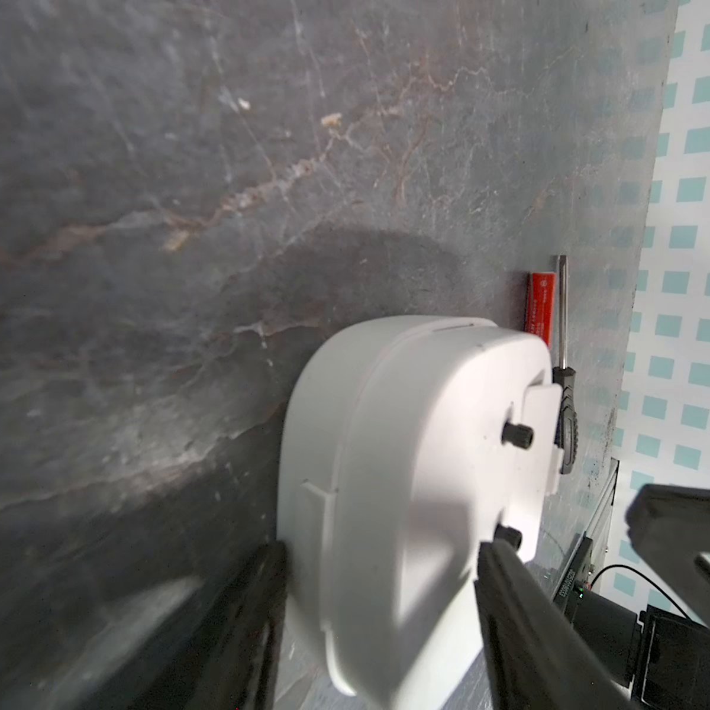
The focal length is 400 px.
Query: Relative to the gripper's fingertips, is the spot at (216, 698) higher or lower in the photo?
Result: lower
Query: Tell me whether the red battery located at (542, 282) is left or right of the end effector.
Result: right
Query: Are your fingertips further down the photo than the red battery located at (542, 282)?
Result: yes
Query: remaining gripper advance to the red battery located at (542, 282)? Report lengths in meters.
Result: 0.137 meters
